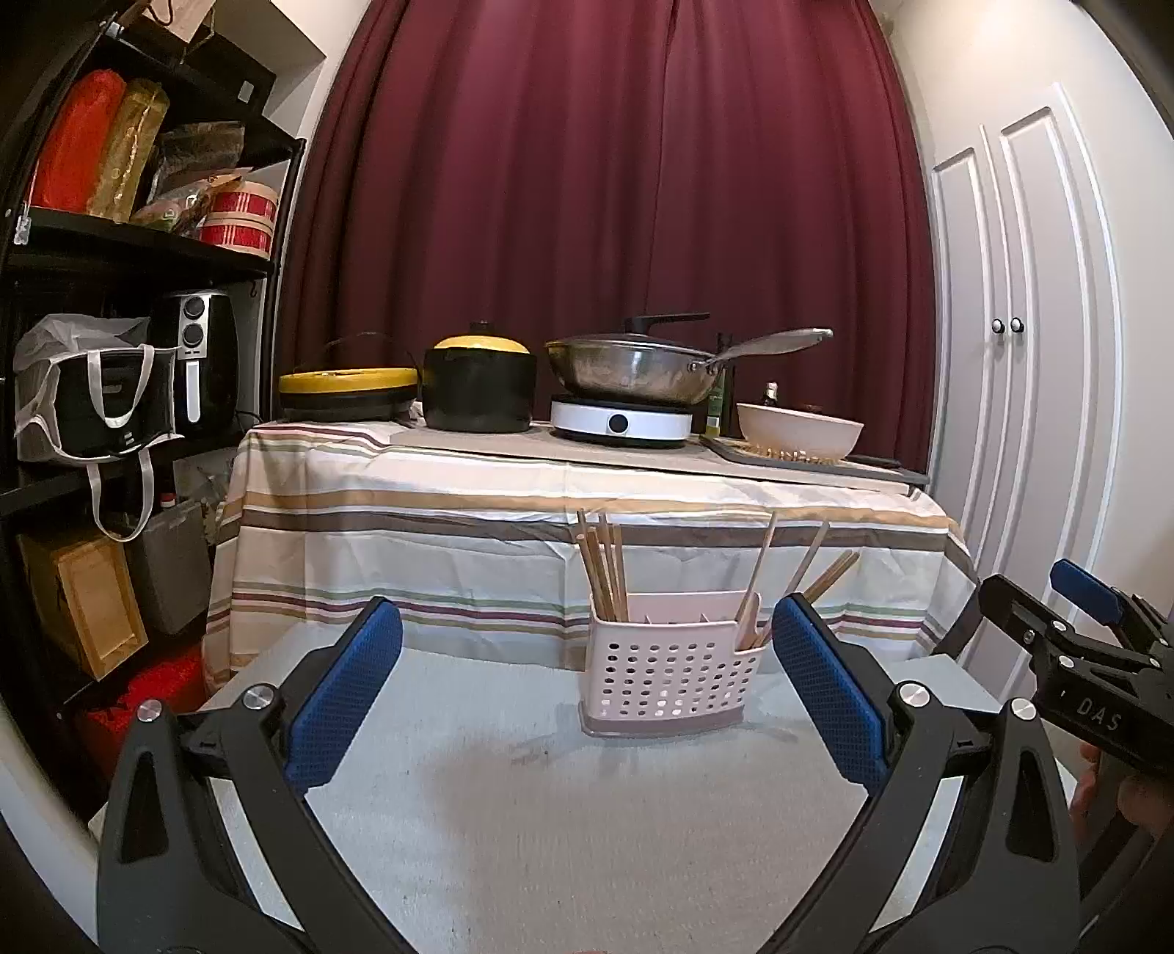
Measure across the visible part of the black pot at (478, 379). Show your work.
True size ~ 20.7 cm
Edge pixels: (422, 376), (534, 379)
Apparent size = sqrt((534 - 422)**2 + (379 - 376)**2) = 112 px
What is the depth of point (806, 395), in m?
1.082
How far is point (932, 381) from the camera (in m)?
0.898
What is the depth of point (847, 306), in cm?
101.4
